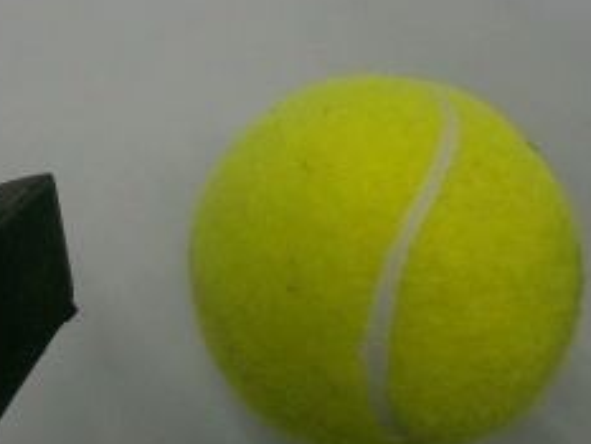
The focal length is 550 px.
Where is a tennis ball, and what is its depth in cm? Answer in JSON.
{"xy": [384, 252], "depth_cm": 6.9}
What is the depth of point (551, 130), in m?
0.139
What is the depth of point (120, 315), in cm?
13.1
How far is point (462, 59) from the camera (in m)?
0.146
